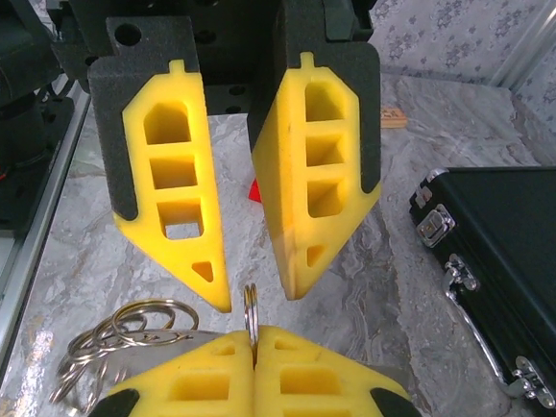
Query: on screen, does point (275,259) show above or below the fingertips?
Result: above
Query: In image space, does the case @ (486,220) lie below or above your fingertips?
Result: above
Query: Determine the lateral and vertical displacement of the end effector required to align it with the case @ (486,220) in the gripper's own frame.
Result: right: 8.3 inches, down: 3.2 inches
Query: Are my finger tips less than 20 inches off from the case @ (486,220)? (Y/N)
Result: Y
